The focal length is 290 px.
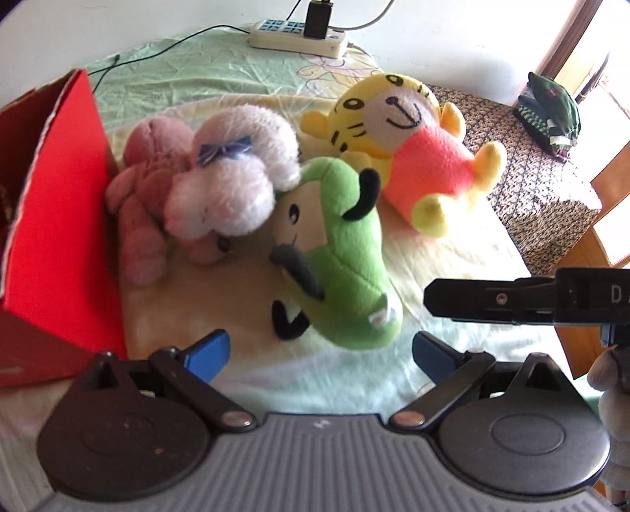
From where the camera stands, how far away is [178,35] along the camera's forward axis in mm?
394

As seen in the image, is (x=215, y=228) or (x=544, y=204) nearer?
(x=215, y=228)

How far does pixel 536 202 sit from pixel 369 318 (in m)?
0.660

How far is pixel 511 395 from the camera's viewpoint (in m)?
0.062

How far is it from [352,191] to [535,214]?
0.610m

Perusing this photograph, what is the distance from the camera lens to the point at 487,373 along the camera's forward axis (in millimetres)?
80

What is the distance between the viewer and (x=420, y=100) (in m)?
0.238

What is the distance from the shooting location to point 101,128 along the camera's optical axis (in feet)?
0.580

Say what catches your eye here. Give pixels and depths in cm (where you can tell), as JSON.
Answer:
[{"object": "green plush", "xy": [346, 268], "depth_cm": 14.8}, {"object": "red box", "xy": [58, 220]}]

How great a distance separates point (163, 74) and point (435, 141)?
39.6cm

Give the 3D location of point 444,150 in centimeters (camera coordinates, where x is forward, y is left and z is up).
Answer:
(22.7, -10.4, 9.8)

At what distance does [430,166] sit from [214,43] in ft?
1.468

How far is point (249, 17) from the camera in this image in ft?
1.404

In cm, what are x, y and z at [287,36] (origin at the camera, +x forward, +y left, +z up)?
(37.3, 6.2, 37.1)

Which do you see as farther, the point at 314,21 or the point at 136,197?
the point at 314,21

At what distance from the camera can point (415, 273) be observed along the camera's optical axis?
9.66 inches

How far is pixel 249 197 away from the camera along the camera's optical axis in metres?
0.147

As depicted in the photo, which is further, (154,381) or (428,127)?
(428,127)
